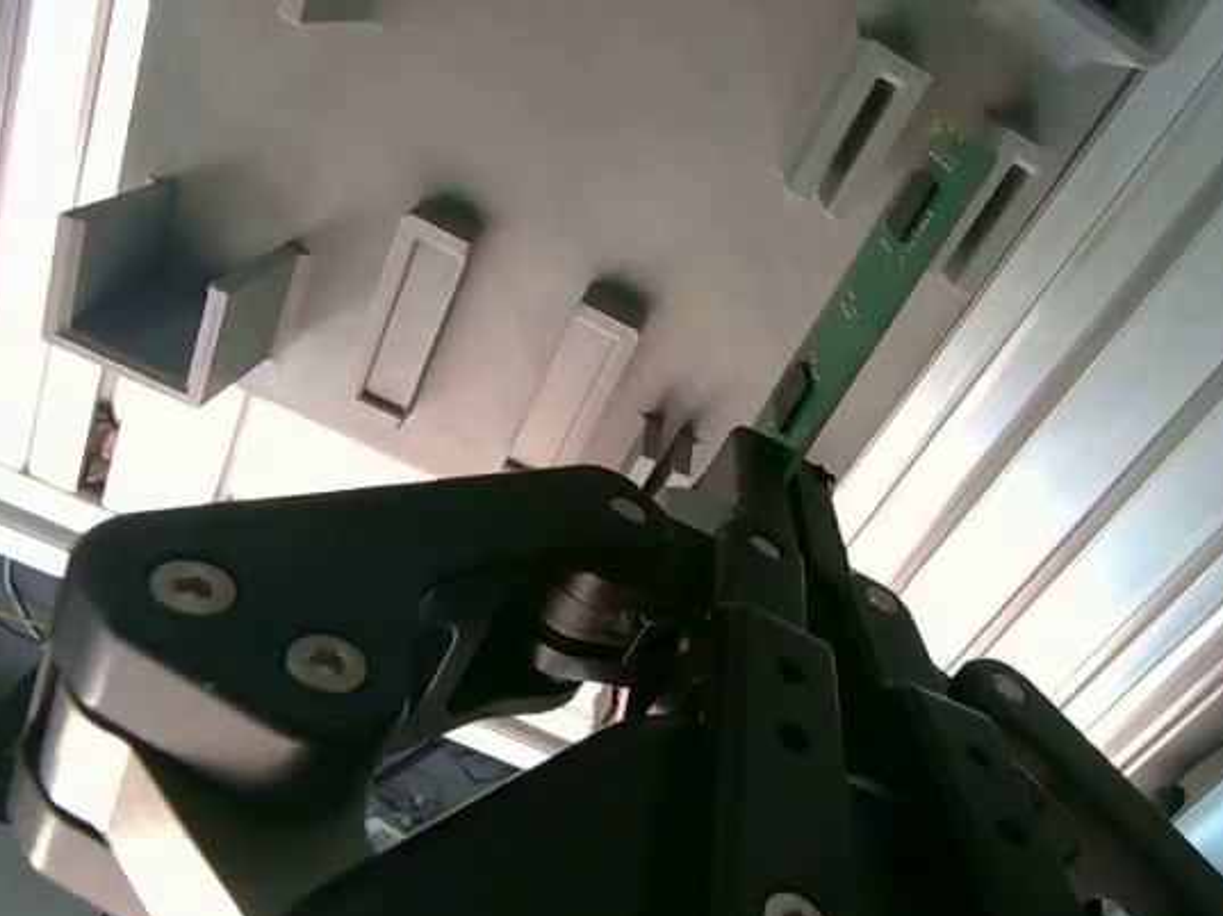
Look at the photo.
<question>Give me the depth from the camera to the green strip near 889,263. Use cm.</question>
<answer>15.8 cm</answer>
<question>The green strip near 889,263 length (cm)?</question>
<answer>6.0 cm</answer>
